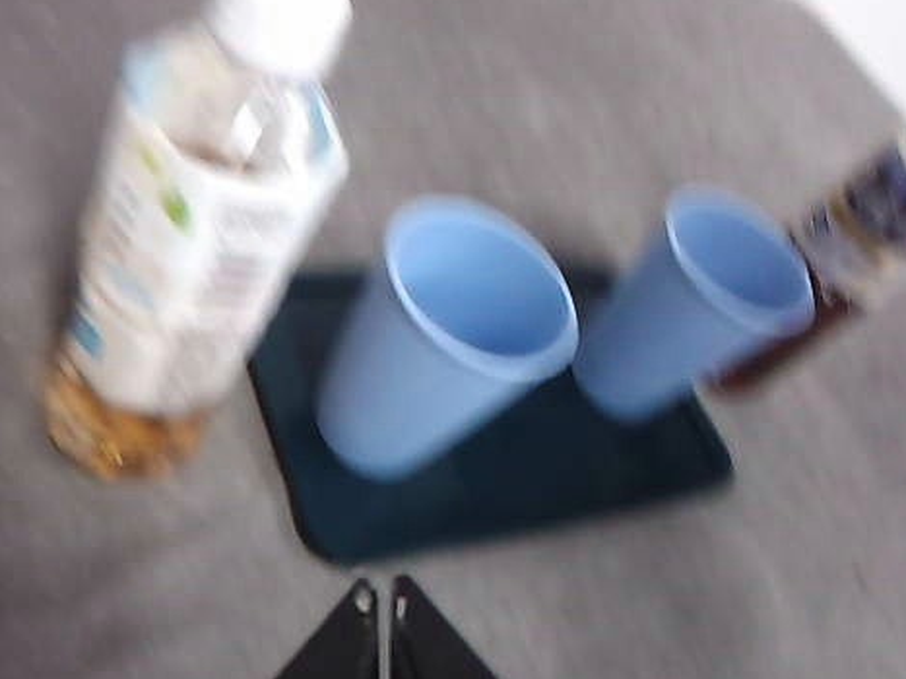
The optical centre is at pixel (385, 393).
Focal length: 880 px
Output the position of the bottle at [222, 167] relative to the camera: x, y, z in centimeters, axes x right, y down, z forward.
(-4.3, -5.9, 23.1)
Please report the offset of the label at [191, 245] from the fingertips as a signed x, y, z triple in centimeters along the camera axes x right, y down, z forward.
(-5.6, -7.1, 12.4)
